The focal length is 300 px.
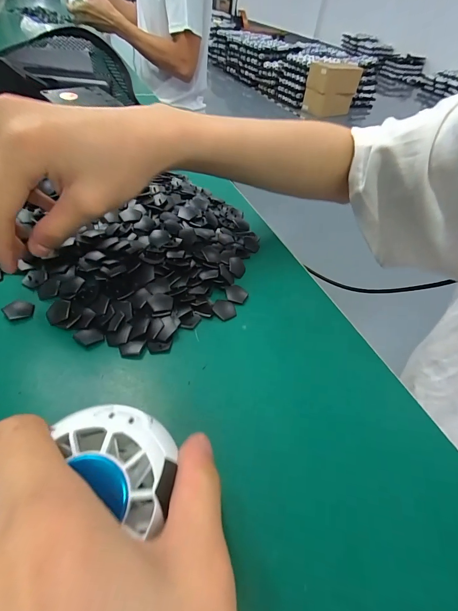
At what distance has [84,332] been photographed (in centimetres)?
20.9

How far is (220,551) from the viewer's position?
9.0cm

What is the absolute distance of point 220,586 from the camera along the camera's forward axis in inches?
3.15

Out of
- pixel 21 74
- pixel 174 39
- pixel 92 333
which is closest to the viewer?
pixel 92 333

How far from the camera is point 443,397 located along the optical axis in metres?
0.226

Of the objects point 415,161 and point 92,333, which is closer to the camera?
point 92,333

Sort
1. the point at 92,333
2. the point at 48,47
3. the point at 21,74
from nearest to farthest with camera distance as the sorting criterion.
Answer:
the point at 92,333
the point at 21,74
the point at 48,47

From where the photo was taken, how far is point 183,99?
114.8 cm

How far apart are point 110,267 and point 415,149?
0.836ft

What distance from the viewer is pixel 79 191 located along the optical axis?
17.9cm

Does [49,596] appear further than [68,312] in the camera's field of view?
No

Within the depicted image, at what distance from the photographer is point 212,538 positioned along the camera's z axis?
92 mm

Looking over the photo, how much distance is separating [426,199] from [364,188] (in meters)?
0.054

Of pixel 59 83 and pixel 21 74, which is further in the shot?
pixel 59 83

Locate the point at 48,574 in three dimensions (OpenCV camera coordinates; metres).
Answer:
(-0.039, 0.057, 0.063)

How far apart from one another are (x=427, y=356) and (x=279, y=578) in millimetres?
181

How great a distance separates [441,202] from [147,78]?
1342 mm

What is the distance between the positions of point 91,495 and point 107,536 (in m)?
0.012

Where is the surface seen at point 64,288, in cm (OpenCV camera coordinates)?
(-12.6, -1.2, 23.0)

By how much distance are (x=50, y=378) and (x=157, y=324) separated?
77 millimetres

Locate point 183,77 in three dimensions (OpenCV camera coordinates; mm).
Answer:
(-159, -774, 1042)

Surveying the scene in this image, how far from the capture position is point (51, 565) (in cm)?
6.4

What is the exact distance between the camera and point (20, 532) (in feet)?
0.220
